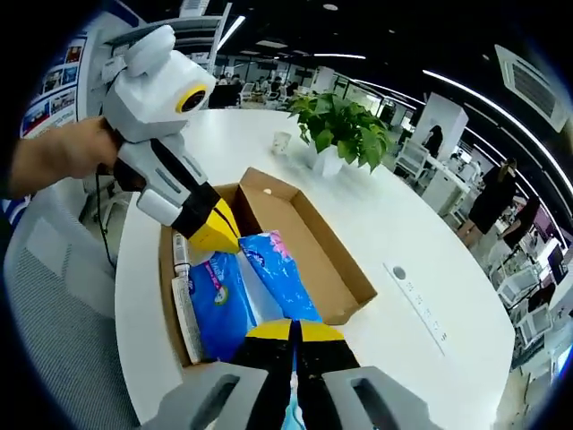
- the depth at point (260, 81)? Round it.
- Around 4.3 m.
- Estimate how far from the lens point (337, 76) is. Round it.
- Around 4.8 m.
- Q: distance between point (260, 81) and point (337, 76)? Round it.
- Around 2.6 m.
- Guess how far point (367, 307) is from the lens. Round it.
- Around 0.3 m.
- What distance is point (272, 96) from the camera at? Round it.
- Around 4.5 m.
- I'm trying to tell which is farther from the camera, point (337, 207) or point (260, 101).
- Point (260, 101).
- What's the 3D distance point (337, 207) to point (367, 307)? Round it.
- Around 0.3 m.
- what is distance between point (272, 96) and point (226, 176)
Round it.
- Around 5.5 m.
